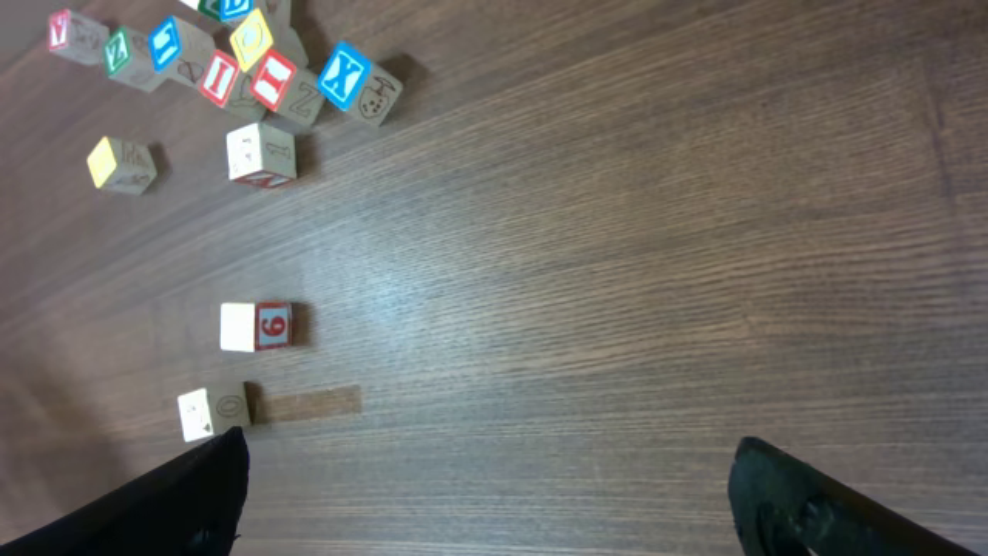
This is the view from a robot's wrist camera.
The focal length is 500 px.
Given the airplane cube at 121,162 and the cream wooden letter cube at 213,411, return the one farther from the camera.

The airplane cube

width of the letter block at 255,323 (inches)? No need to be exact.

Approx. 1 inch

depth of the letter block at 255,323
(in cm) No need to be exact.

Approx. 30 centimeters

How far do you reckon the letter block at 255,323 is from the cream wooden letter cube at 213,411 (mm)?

Approx. 68 millimeters

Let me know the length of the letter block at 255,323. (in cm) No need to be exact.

Approx. 4 centimeters

